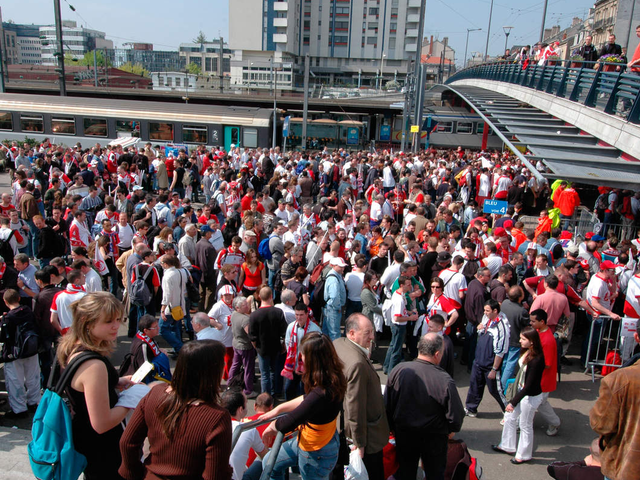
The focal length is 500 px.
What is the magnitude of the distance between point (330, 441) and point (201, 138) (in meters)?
22.9

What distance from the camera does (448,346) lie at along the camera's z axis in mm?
5483

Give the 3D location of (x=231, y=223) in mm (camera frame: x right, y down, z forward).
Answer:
(-1738, -320, 9706)

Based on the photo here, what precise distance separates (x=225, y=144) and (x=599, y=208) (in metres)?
17.1

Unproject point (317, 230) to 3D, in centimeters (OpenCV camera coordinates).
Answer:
(-4, -16, 873)

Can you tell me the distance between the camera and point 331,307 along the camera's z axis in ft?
23.0

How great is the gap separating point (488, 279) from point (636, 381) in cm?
404

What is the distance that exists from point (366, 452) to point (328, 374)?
803 millimetres

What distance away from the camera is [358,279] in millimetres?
7441

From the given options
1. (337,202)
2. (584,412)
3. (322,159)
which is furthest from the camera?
(322,159)

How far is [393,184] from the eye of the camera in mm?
16510

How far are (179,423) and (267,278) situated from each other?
7.37 m

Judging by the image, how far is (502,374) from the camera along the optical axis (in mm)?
5894

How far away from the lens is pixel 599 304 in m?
7.31

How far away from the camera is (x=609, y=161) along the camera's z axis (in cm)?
1046

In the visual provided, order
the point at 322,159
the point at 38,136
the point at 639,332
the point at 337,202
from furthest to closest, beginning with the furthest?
the point at 38,136 → the point at 322,159 → the point at 337,202 → the point at 639,332

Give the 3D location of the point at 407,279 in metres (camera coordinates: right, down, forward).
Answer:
(1.17, 0.53, 6.69)

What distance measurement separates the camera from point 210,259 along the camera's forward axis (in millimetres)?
8328

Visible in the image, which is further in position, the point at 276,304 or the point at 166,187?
the point at 166,187

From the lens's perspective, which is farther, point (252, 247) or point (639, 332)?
point (252, 247)

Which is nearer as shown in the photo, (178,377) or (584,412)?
(178,377)

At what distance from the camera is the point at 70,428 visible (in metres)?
2.67

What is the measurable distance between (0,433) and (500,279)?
6.41 metres
